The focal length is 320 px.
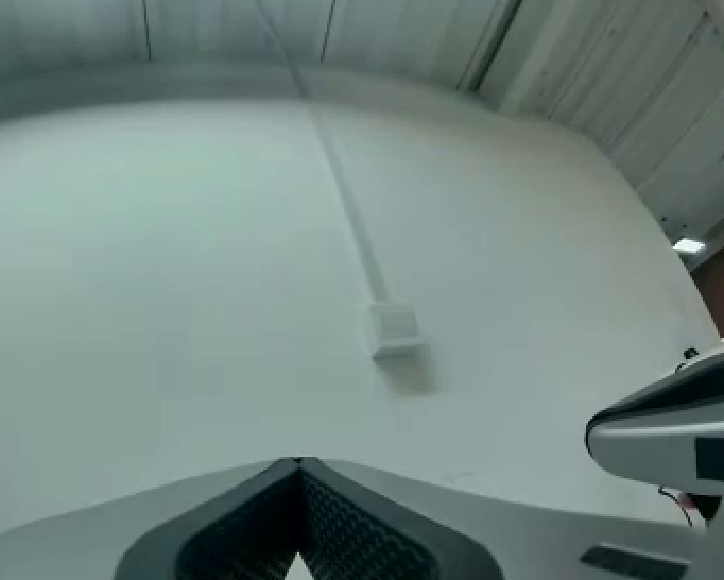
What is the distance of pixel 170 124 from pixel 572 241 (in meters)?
1.284

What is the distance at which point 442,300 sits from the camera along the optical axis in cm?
67.7

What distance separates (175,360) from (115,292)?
174 mm

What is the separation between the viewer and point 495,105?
145.0 centimetres

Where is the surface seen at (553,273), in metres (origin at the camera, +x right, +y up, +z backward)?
(0.542, 0.049, -0.874)

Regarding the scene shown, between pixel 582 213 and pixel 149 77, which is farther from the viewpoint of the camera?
pixel 582 213

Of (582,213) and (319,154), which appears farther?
(582,213)

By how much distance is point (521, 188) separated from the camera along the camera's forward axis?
3.549ft

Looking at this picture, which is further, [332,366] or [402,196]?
[402,196]

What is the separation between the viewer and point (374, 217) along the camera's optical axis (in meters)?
0.745

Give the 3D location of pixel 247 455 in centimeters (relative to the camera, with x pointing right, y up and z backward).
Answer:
(-15.6, -23.8, -40.1)

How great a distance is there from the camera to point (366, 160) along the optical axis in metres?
0.867

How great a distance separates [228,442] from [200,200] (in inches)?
19.39

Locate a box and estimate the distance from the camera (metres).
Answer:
(398,330), 0.545 metres

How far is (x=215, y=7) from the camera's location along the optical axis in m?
0.880

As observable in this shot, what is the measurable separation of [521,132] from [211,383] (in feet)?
5.397

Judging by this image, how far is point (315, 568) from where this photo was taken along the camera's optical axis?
0.280ft

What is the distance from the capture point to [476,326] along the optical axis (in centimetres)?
67.2
